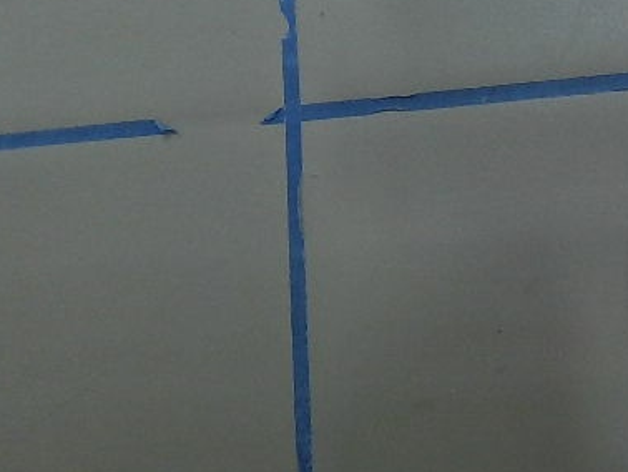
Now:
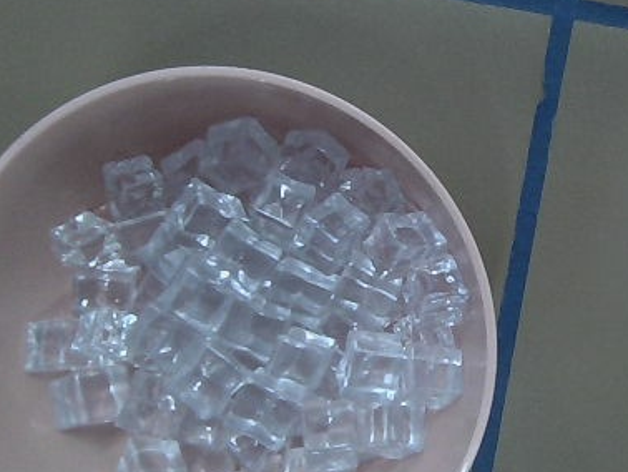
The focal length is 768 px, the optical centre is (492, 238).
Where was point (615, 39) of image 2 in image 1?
out of view
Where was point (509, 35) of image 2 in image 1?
out of view
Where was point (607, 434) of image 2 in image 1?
out of view
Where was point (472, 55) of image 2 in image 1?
out of view
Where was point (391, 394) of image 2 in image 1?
out of view
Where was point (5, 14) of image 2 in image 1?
[547, 171]
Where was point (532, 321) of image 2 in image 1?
out of view
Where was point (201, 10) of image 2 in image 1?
out of view
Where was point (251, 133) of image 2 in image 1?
out of view
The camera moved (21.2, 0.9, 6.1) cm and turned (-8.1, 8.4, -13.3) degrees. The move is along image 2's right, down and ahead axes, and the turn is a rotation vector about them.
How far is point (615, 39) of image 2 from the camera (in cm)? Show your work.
Match in image 1: out of view, so can't triangulate
Depth ≈ 36.4 cm
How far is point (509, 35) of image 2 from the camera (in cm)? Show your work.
Match in image 1: out of view, so can't triangulate
Depth ≈ 36.3 cm
